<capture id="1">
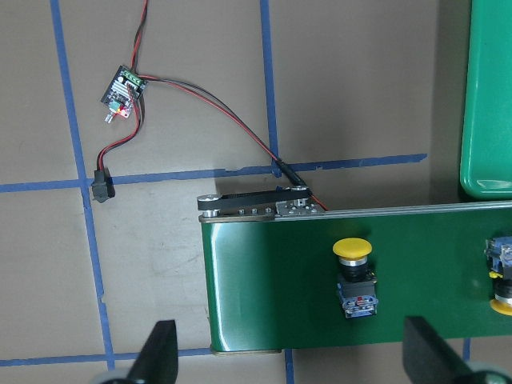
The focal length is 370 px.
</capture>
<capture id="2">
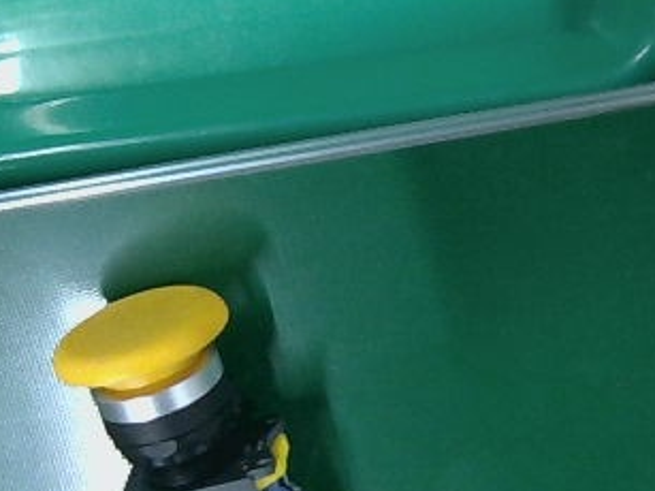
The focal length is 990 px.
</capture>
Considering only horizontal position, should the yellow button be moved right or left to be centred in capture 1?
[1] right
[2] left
2
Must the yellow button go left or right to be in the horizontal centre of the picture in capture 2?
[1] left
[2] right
2
